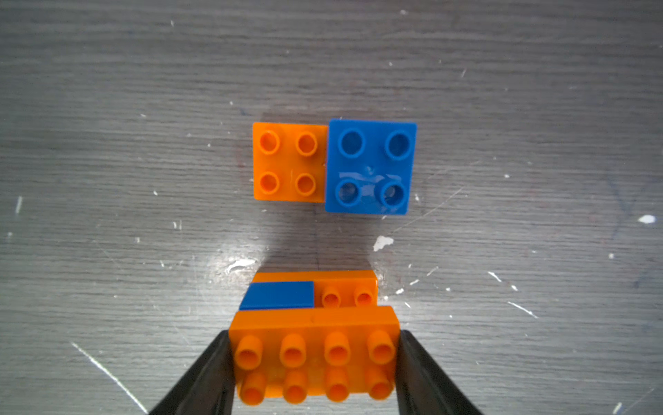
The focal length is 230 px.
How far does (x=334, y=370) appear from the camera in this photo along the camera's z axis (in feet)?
0.278

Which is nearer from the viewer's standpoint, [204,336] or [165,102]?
[165,102]

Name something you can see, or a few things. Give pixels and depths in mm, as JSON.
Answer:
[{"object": "orange oblong brick", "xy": [315, 320], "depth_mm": 85}]

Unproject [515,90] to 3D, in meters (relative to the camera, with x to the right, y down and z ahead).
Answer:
(0.088, -0.050, 0.105)

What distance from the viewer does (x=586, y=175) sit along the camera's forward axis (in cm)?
11.3

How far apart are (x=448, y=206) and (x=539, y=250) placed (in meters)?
0.054

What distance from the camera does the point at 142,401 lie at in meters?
0.139

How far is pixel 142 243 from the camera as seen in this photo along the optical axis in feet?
0.390

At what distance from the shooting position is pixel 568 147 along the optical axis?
11.0 cm

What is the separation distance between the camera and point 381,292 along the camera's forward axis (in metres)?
0.125

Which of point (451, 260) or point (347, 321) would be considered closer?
point (347, 321)

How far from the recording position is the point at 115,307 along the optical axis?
0.126 m

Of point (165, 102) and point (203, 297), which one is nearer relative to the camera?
point (165, 102)

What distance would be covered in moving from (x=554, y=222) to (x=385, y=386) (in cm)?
11.4

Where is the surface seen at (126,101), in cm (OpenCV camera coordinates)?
(-8.8, -4.5, 10.5)

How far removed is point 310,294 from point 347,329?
0.025 metres

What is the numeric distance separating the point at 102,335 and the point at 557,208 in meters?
0.250

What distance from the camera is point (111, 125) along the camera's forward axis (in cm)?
10.7
